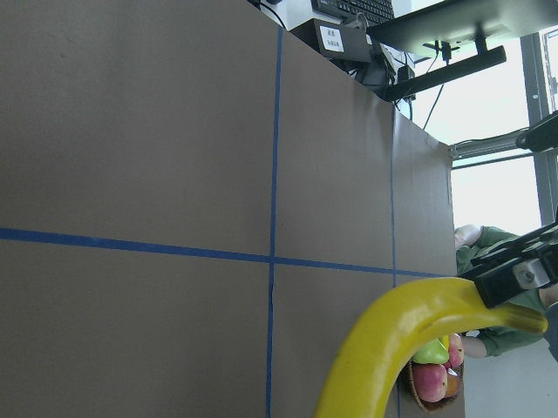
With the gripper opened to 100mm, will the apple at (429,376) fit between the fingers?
Yes
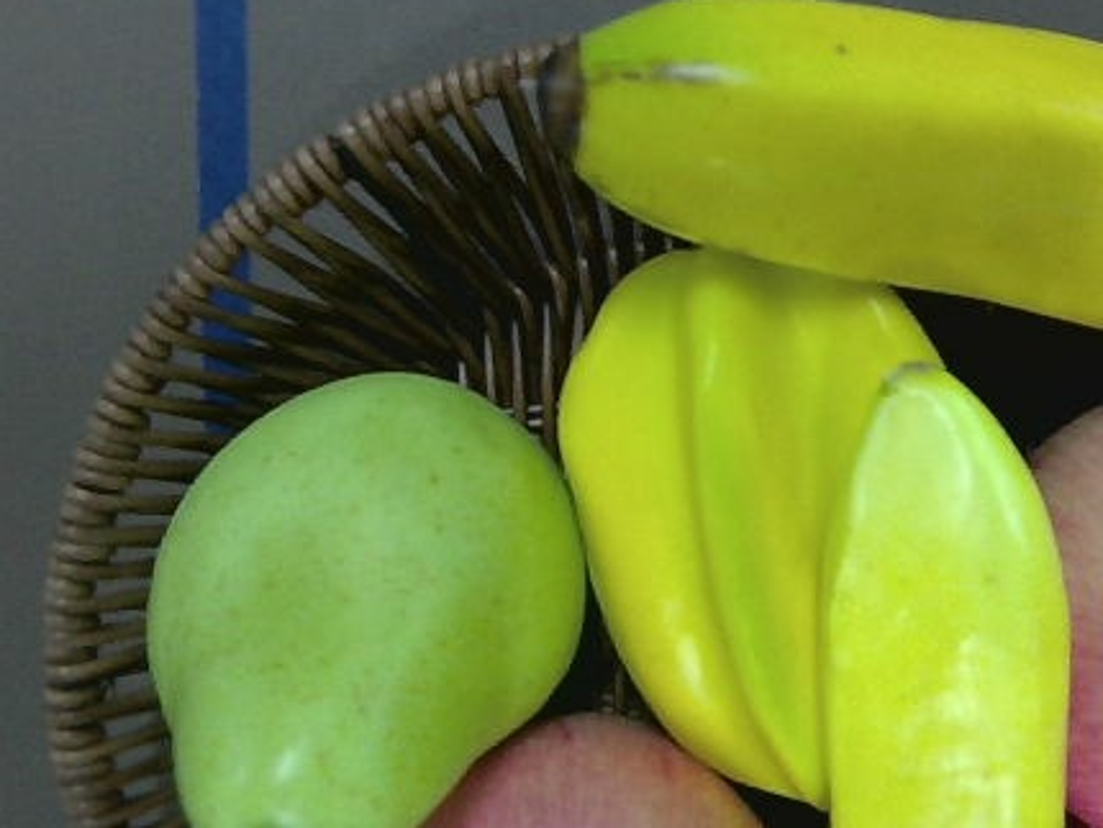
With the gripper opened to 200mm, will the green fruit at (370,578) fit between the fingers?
Yes
